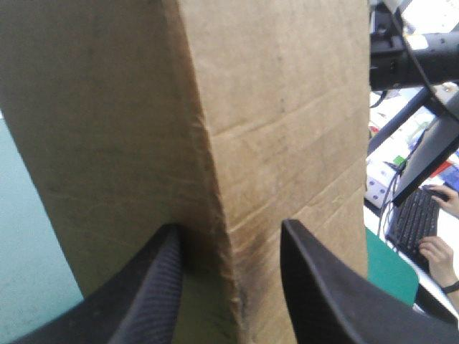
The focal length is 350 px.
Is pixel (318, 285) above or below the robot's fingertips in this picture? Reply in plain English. Pixel (318, 285) appears below the robot's fingertips in the picture.
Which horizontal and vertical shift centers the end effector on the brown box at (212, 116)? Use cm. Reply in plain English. 0.6 centimetres to the left and 4.7 centimetres up, then it's aligned.
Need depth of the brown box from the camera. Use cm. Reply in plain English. It's 10.0 centimetres away.
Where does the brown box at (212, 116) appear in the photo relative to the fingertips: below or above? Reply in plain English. In the photo, the brown box at (212, 116) is above the fingertips.
